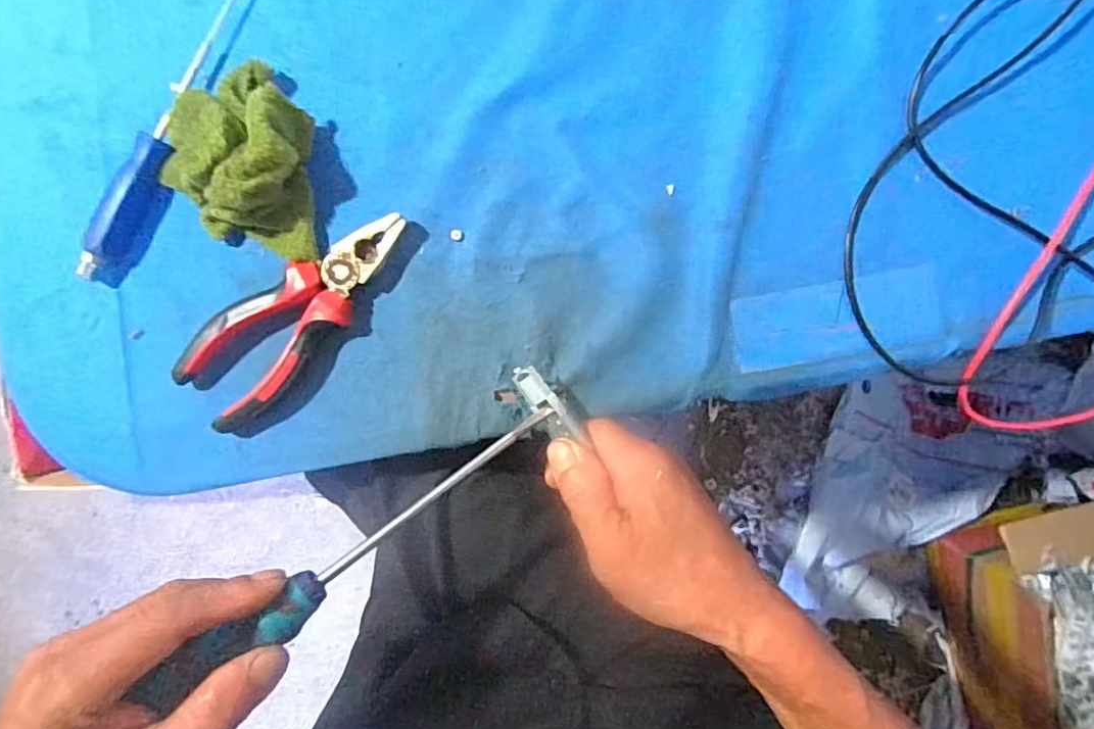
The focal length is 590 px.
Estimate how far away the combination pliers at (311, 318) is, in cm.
33.8
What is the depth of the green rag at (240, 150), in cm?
33.0
